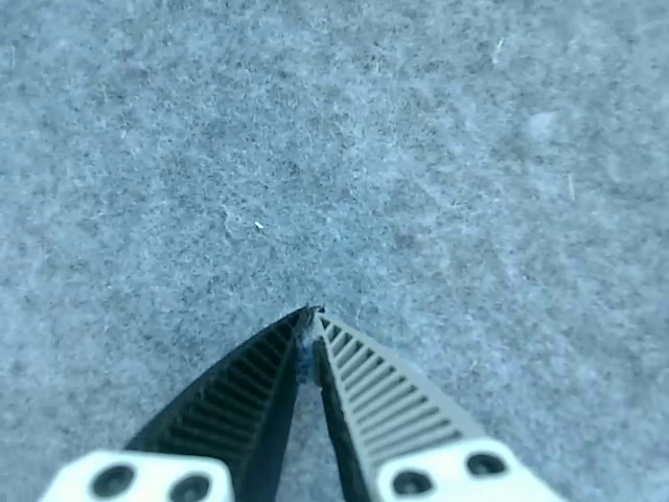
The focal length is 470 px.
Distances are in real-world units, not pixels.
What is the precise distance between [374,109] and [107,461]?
0.10 meters

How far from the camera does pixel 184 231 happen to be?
0.458 ft

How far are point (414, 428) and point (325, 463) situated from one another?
54 millimetres

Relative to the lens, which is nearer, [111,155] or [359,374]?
[359,374]

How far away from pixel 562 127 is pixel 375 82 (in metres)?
0.05

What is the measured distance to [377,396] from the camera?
0.09 metres

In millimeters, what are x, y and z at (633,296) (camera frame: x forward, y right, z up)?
(121, 76, -11)

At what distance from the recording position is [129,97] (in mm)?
144

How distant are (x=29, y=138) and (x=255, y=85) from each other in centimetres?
7.4

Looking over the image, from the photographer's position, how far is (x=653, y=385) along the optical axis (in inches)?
4.68

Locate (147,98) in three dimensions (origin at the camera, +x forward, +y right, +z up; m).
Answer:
(0.143, -0.056, 0.046)

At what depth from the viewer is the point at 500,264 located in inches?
4.94

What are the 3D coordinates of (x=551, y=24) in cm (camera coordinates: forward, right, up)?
(12.5, 5.7, 6.0)

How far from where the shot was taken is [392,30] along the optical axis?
5.21 inches

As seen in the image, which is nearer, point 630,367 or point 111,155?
point 630,367

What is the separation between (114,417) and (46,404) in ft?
0.07

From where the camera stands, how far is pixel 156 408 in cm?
13.8

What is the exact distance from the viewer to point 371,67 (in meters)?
0.13

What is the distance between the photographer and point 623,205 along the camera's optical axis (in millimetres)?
122

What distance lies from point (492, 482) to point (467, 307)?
0.06m

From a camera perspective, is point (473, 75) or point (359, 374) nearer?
point (359, 374)
